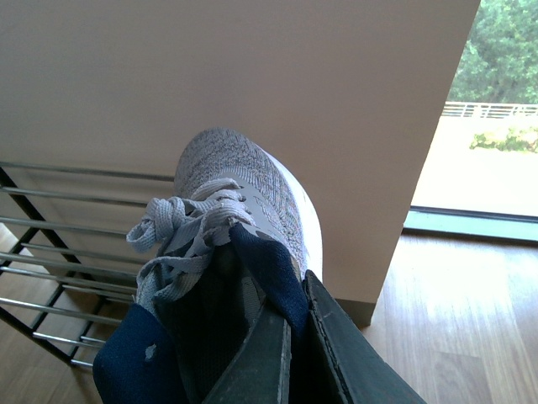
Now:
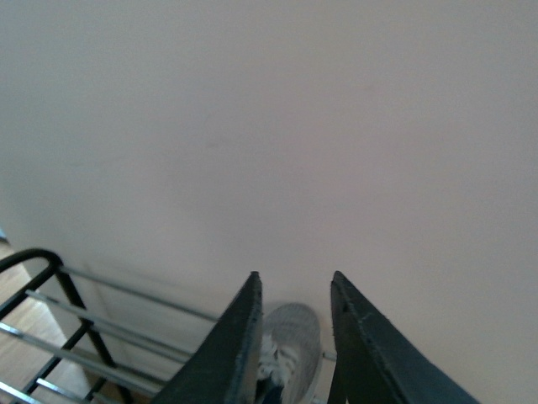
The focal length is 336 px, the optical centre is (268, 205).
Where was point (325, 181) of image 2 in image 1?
[237, 73]
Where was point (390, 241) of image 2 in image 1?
[302, 125]
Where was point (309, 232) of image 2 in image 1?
[234, 127]
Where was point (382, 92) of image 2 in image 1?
out of view
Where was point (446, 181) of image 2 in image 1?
[337, 58]
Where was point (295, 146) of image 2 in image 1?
[203, 40]
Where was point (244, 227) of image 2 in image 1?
[177, 130]
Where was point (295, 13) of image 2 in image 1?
out of view
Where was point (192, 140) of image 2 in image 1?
[113, 47]
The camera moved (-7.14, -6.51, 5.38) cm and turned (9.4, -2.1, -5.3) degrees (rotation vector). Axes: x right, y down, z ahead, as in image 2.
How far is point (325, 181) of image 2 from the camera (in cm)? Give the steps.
In image 1: (237, 73)
Lens distortion: small
With the camera's turn undone = (237, 73) rotated by (-9.4, 2.1, 5.3) degrees = (260, 132)
Shift in x = 260 − 325 = -65 px
Pixels from centre = 260 − 268 = -8 px
Depth = (focal length × move right − pixels from centre × move ahead) ÷ shift = (336 × (-7.14) − (-8) × 5.38) ÷ (-65) = (-2399.04 − (-43.04)) ÷ (-65) = -2356 ÷ (-65) = 36.2 cm
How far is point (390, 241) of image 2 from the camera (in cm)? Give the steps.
In image 1: (302, 125)
Lens distortion: small
With the camera's turn undone = (302, 125) rotated by (-9.4, 2.1, 5.3) degrees = (318, 185)
Shift in x = 318 − 390 = -72 px
Pixels from centre = 318 − 268 = 50 px
Depth = (focal length × move right − pixels from centre × move ahead) ÷ shift = (336 × (-7.14) − 50 × 5.38) ÷ (-72) = (-2399.04 − 269) ÷ (-72) = -2668.04 ÷ (-72) = 37.1 cm
